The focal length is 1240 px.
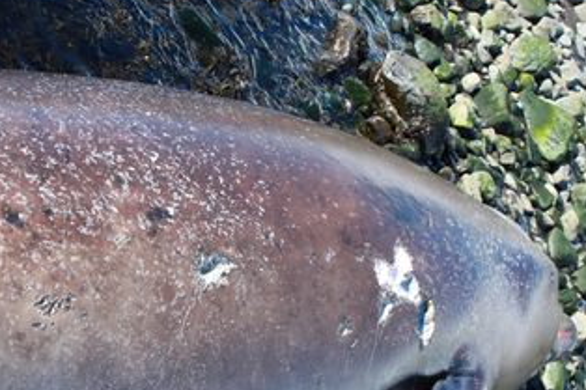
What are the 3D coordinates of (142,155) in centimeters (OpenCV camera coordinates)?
(-49, -13, 404)

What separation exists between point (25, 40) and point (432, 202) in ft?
6.39

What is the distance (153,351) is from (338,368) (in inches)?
33.2

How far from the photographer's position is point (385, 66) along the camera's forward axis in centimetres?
789

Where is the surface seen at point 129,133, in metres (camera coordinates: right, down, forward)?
(-0.54, -0.20, 4.08)

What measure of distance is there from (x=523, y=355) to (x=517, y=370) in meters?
0.10

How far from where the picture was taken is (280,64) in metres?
7.03

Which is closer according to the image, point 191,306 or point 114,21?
point 191,306

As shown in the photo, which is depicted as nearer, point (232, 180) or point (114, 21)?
point (232, 180)

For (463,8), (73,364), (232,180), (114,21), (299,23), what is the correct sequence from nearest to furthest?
(73,364) → (232,180) → (114,21) → (299,23) → (463,8)

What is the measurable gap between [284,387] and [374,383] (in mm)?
534

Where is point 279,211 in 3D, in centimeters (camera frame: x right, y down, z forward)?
(-5, 6, 429)

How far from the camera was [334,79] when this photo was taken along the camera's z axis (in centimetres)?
746

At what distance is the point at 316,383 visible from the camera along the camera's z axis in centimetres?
426

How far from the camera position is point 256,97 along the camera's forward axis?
6.59m

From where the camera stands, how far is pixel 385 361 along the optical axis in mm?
4578

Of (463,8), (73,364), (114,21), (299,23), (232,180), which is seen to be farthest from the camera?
(463,8)

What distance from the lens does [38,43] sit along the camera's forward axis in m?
5.57

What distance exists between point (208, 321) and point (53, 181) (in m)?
0.66

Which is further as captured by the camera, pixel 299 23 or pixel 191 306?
pixel 299 23

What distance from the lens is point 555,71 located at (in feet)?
35.1

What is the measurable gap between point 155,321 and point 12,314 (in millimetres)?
494

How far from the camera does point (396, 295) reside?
4.64 metres
